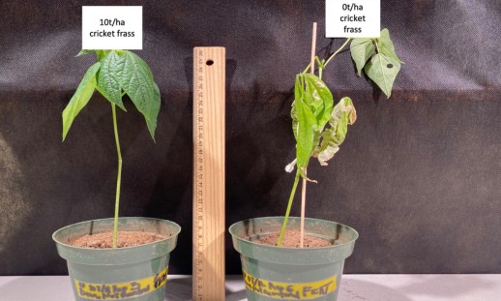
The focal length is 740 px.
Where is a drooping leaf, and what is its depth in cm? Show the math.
Location: (309, 115)
Edges: (303, 176), (313, 75)
Size in the image = √((313 - 303)² + (176 - 75)²) = 101 px
Real size ≈ 12.0 cm
Depth = focal length · real size / size in the image = 740 · 12.0 / 101 = 87.9 cm
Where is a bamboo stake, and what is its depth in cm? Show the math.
Location: (305, 181)
Edges: (301, 247), (314, 22)
Size in the image = √((314 - 301)² + (247 - 22)²) = 225 px
Real size ≈ 28.2 cm
Depth = focal length · real size / size in the image = 740 · 28.2 / 225 = 92.7 cm
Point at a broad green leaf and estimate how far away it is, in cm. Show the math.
Location: (141, 88)
Edges: (128, 51), (154, 135)
Size in the image = √((154 - 128)² + (135 - 51)²) = 88 px
Real size ≈ 10.4 cm
Depth = focal length · real size / size in the image = 740 · 10.4 / 88 = 87.5 cm
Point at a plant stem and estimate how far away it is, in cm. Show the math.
Location: (118, 176)
Edges: (114, 104), (116, 246)
Size in the image = √((116 - 114)² + (246 - 104)²) = 142 px
Real size ≈ 17.7 cm
Depth = focal length · real size / size in the image = 740 · 17.7 / 142 = 92.2 cm
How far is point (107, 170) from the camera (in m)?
1.04
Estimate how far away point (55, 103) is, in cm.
102.1
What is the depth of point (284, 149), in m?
1.04
